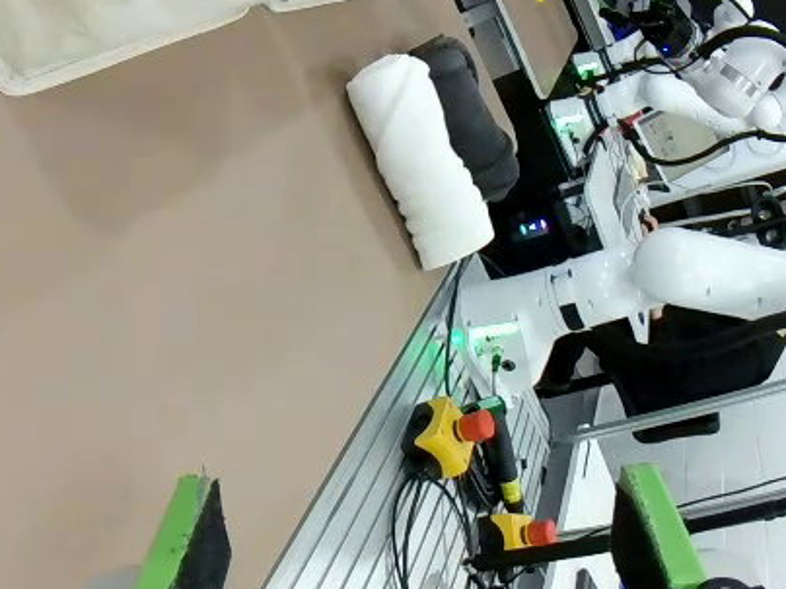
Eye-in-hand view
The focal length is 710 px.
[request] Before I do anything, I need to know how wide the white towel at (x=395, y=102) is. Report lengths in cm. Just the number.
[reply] 7.1
